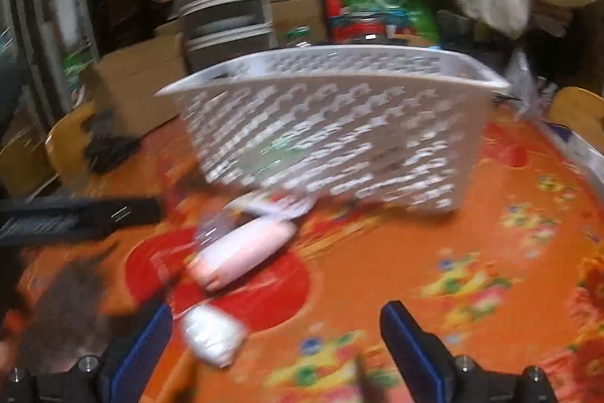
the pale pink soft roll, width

Looks like 3.1 centimetres.

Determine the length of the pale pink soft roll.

Estimated 8.0 centimetres.

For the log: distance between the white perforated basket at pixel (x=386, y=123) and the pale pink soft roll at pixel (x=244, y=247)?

My estimate is 13.4 centimetres.

